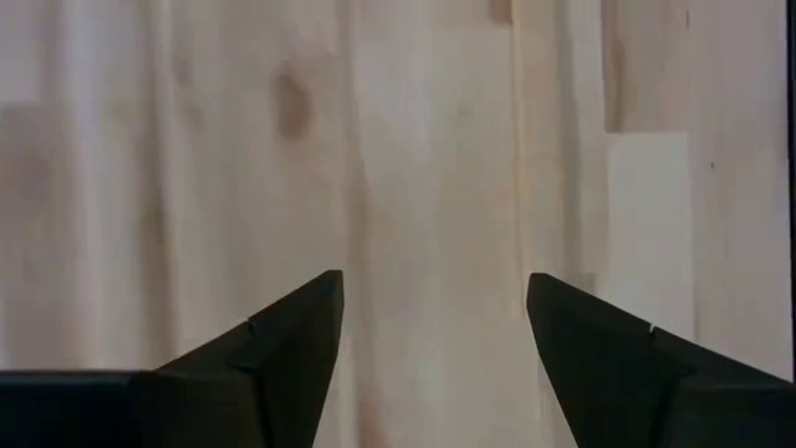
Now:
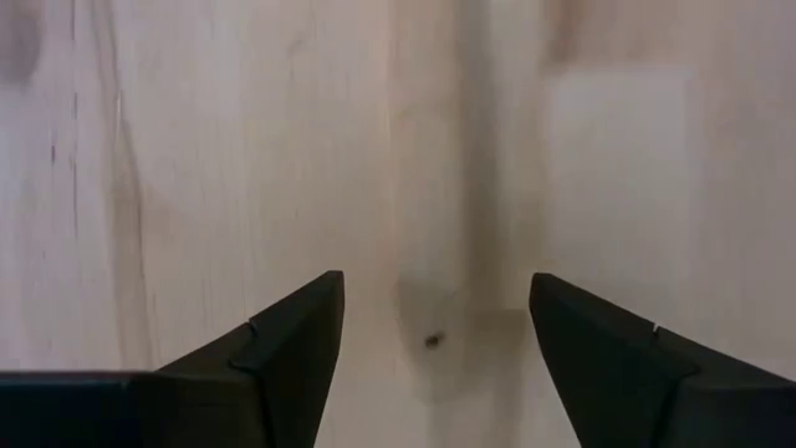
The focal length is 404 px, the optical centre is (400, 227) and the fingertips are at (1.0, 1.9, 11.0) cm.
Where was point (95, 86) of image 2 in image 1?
[342, 137]
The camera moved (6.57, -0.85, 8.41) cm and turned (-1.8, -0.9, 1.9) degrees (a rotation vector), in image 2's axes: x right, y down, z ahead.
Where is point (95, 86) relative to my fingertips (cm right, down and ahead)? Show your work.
Same point in image 1: (342, 137)
Lens distortion: small
Corrected for the turn = (342, 137) rotated by (1.8, 0.9, -1.9) degrees = (345, 126)
Parallax in x = 345 − 95 = 250 px
Pixels from centre = 345 − 400 = -55 px
Depth = (focal length × move right − pixels from centre × move ahead) ÷ parallax = (404 × 6.57 − (-55) × 8.41) ÷ 250 = (2654.28 − (-462.55)) ÷ 250 = 3116.83 ÷ 250 = 12.5 cm
Right of the camera ≈ -9.6 cm
Down from the camera ≈ -4.4 cm
From the fingertips = (right, down, depth) − fingertips = (-9.6, -4.4, 12.5) − (1.0, 1.9, 11.0) = (-10.6, -6.3, 1.5) cm
Between the fingers? no
